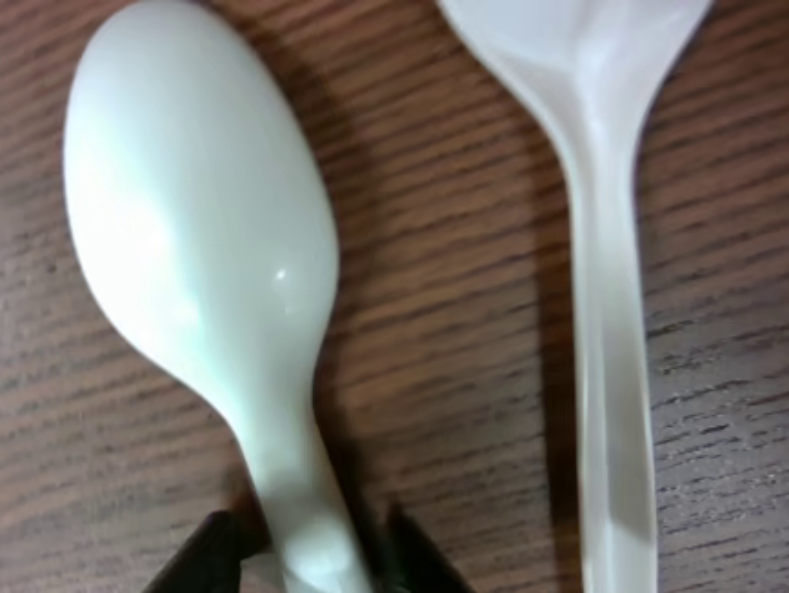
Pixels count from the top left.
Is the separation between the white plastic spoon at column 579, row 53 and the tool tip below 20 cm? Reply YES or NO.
YES.

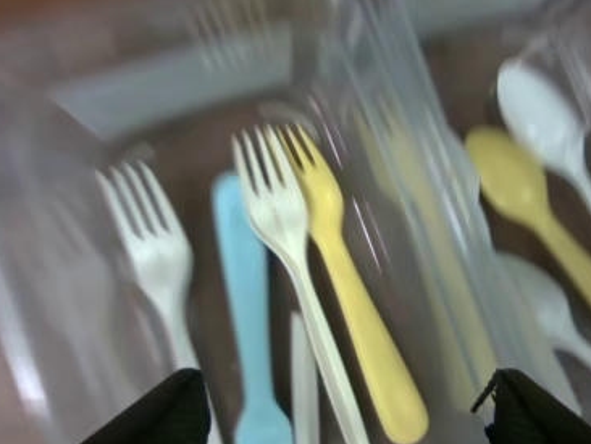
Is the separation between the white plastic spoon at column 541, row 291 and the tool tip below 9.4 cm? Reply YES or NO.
NO.

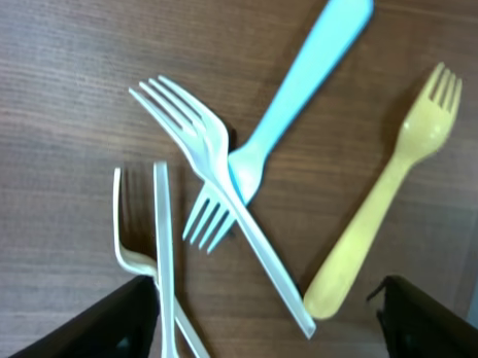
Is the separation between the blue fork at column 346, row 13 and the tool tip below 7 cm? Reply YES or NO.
NO.

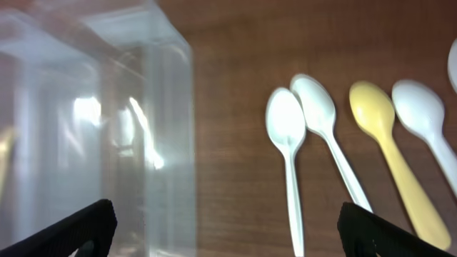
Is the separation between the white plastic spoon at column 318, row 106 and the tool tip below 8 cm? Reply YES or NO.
NO.

